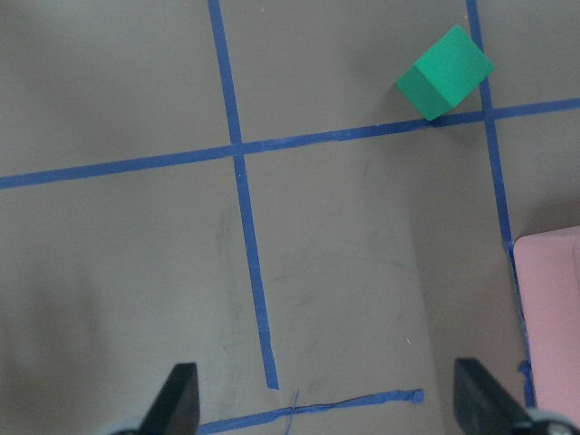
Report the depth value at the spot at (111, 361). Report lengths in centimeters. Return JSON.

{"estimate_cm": 36.1}

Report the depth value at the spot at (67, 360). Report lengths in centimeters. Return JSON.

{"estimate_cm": 35.8}

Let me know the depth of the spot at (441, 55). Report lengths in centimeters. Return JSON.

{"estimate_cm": 33.0}

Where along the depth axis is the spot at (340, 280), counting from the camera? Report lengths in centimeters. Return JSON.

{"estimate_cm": 37.8}

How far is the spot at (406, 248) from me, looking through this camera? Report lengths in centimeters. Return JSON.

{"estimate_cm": 38.4}

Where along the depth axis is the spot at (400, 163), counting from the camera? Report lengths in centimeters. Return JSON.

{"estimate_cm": 38.2}

